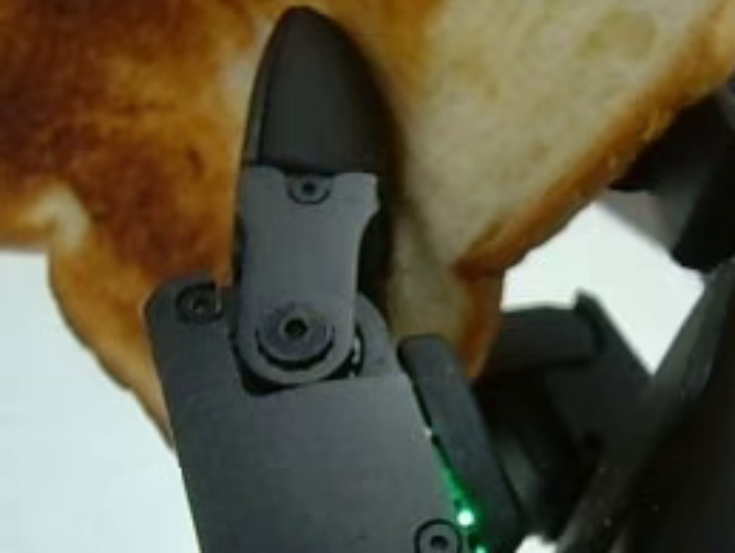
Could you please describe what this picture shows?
A dark mechanical gripper with a pointed finger and a small green light is up against browned, bread-like pieces, with a pale background behind them.
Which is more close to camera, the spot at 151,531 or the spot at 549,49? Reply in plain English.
The spot at 549,49 is closest.
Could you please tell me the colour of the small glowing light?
Bright green
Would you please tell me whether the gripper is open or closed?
It appears to be partly open, with its fingers around the bread.
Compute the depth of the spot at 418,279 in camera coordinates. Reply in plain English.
9.7 cm.
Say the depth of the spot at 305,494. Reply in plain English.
It's 7.5 cm away.
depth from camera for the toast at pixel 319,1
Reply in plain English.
The depth is 9.9 cm.
